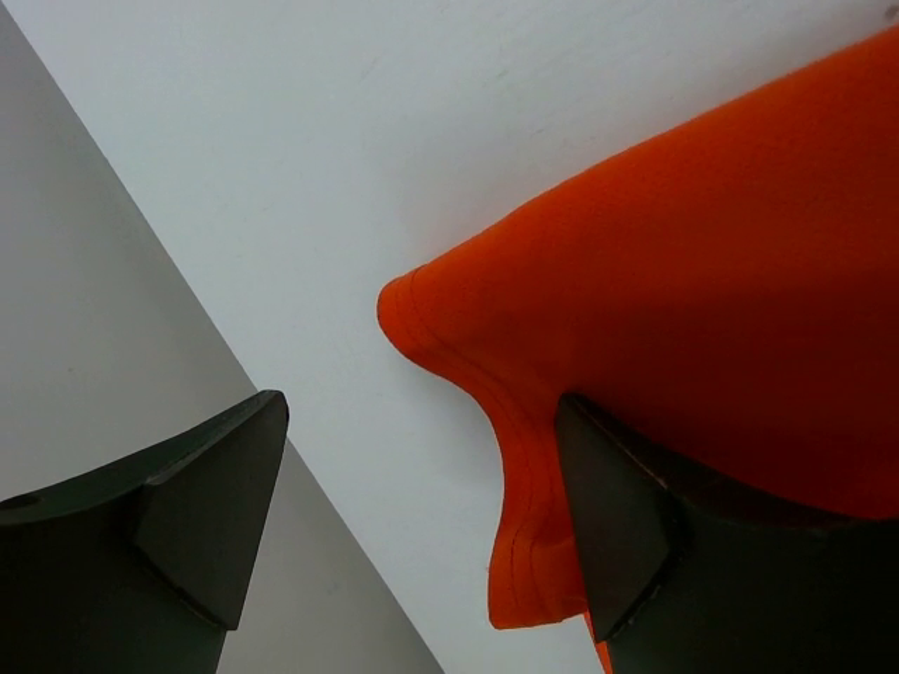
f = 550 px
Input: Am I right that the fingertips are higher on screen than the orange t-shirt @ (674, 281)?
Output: no
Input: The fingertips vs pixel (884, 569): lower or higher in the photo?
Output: higher
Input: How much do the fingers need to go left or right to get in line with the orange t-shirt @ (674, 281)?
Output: 4.8 centimeters to the right
